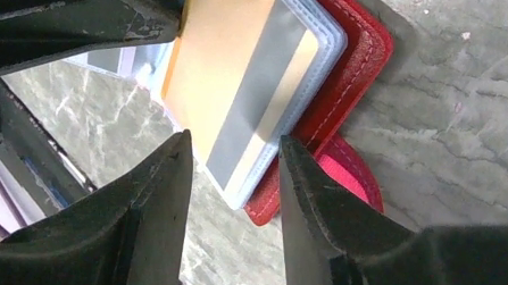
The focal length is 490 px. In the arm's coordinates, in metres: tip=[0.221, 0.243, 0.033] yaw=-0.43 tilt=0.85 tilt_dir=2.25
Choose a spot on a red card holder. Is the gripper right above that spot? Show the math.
Red card holder: at (368, 50)
Going straight down, the gripper lands at: (256, 129)
Gap right in the picture ≈ 0.031 m
Gap up in the picture ≈ 0.036 m
Picture right, in the arm's axes = (cos(yaw), sin(yaw)) = (cos(-0.43), sin(-0.43)) = (0.909, -0.417)
Picture up, in the arm's axes = (-sin(yaw), cos(yaw)) = (0.417, 0.909)
Move = gap right × picture right + gap up × picture up = 0.031 × (0.909, -0.417) + 0.036 × (0.417, 0.909) = (0.043, 0.020) m
New position = tip + move = (0.221, 0.243) + (0.043, 0.020) = (0.264, 0.263) m
Length of the move = √(0.043² + 0.020²) = 0.047 m
Lined up (within 0.02 m)? 0.047 ≥ 0.02, so no
